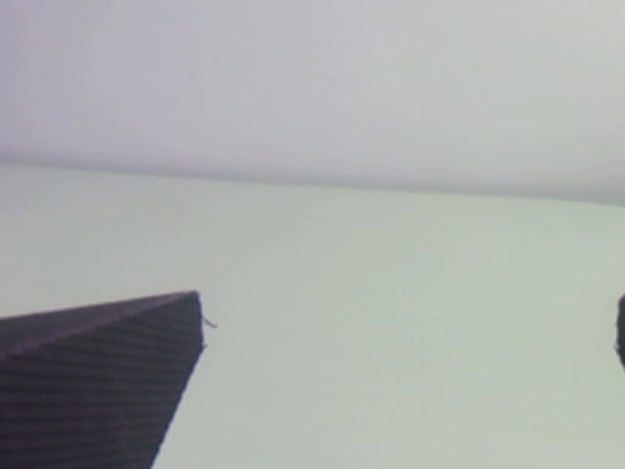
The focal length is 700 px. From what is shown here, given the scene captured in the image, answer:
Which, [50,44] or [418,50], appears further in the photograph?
[50,44]

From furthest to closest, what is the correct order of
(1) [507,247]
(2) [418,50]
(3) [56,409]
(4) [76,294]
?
(2) [418,50] → (1) [507,247] → (4) [76,294] → (3) [56,409]

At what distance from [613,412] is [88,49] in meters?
0.711

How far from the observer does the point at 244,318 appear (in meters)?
0.512

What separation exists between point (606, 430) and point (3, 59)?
815 millimetres

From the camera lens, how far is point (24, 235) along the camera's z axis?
641 millimetres

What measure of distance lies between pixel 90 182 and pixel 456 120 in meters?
0.437

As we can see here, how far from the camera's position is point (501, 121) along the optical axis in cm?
77.0

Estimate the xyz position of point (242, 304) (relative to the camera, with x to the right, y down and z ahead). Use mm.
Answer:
(-54, 54, 532)

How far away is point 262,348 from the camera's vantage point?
1.540 feet

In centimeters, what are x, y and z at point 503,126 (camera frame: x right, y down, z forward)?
(21.9, -12.3, 77.1)

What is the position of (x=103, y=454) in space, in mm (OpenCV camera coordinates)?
(-28, 30, 87)

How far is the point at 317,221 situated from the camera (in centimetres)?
69.7

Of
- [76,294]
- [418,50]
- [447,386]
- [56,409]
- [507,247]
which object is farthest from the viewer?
[418,50]

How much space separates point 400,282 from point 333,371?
0.474ft

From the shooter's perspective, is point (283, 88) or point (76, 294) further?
point (283, 88)

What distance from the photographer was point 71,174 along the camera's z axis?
82.7cm

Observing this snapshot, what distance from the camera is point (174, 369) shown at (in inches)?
4.12

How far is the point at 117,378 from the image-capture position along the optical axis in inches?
3.53

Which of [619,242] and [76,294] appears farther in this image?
[619,242]

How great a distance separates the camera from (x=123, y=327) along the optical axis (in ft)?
0.298

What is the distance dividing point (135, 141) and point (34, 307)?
379mm

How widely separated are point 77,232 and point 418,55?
16.38 inches
